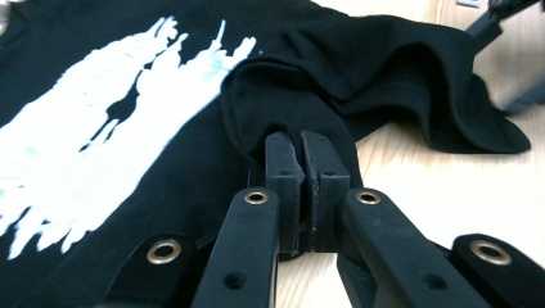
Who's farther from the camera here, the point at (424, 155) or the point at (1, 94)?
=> point at (1, 94)
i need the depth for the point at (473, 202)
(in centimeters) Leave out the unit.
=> 16.4
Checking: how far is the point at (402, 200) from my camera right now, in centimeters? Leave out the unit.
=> 16.4
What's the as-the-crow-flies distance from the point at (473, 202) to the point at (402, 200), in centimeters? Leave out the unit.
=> 4.2
